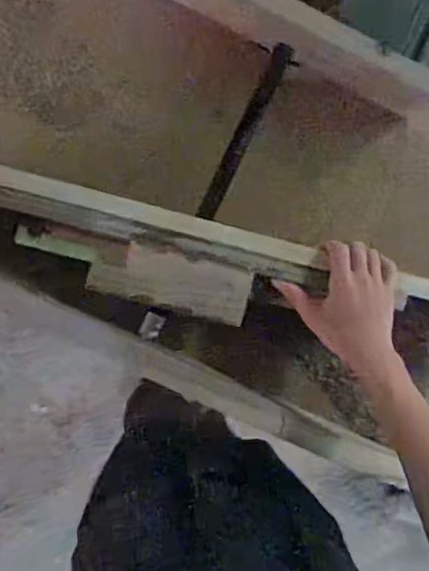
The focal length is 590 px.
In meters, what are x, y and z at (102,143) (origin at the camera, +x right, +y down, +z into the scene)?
(-0.146, -0.184, 0.758)

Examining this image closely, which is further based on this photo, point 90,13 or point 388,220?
point 388,220

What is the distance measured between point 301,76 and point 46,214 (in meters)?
0.36

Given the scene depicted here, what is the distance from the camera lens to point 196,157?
29.98 inches

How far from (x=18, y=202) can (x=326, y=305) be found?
0.37m

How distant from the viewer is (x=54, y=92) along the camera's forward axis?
73.6 centimetres

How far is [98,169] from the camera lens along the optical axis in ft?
2.50

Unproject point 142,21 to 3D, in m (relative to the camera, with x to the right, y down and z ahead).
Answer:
(-0.092, -0.334, 0.724)

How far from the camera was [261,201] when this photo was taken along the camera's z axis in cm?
79.2

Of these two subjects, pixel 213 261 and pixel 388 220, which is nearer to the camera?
pixel 213 261

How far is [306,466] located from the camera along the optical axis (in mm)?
713

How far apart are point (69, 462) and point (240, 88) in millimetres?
1166

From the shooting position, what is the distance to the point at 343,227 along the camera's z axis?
2.664 ft

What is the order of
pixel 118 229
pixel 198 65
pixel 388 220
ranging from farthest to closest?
pixel 388 220, pixel 198 65, pixel 118 229

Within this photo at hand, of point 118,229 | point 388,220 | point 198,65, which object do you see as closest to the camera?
point 118,229

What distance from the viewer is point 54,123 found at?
0.74 metres

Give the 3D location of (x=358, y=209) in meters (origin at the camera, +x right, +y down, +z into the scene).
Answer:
(0.197, -0.104, 0.807)

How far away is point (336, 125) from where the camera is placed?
30.32 inches

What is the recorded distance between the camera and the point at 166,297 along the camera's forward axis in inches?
27.21

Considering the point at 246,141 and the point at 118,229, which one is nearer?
the point at 118,229

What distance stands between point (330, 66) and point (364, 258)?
255 mm

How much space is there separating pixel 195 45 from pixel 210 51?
2.0 cm

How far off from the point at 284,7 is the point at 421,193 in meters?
0.31
